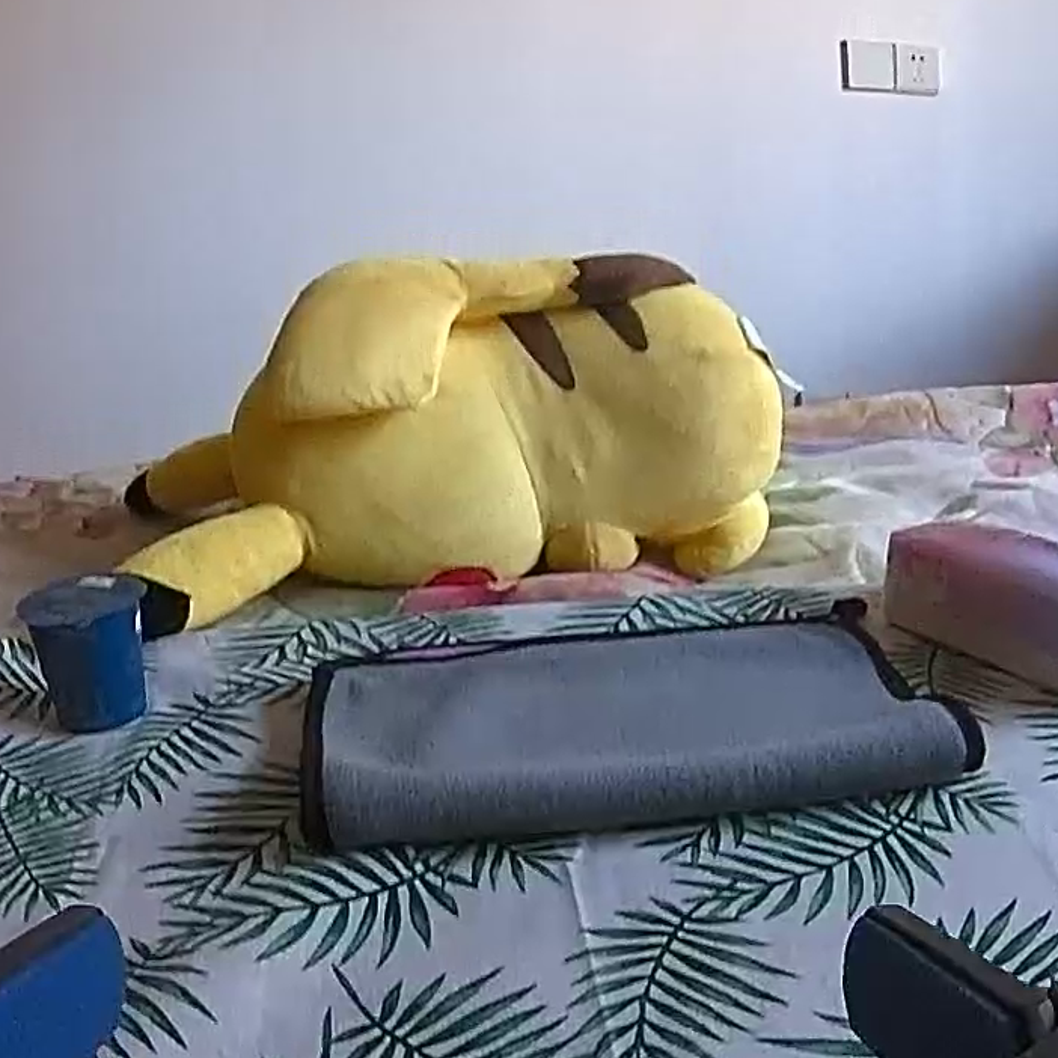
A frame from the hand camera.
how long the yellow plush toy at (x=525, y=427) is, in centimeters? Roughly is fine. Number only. 37
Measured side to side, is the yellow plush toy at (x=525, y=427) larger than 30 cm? No.
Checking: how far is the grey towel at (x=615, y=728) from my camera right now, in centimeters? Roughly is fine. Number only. 49
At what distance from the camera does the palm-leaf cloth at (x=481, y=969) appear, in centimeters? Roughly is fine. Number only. 37
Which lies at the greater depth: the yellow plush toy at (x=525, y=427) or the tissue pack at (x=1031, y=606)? yellow plush toy
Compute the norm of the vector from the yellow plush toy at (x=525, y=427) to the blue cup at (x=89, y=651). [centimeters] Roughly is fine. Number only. 33
